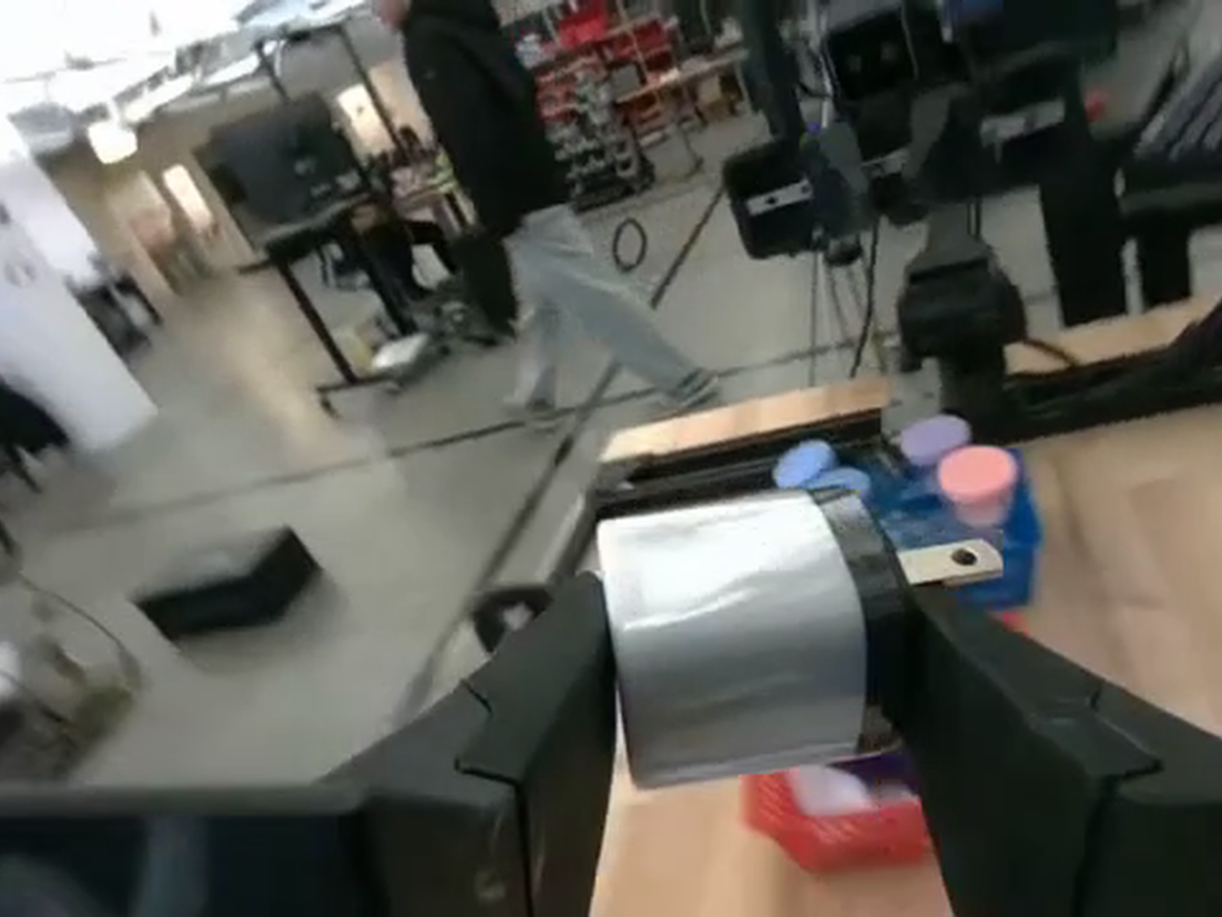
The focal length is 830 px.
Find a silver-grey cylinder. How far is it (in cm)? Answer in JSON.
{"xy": [729, 635], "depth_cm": 8.8}
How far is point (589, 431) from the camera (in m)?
3.033
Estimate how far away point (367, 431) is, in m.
3.901
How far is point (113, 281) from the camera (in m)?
5.162
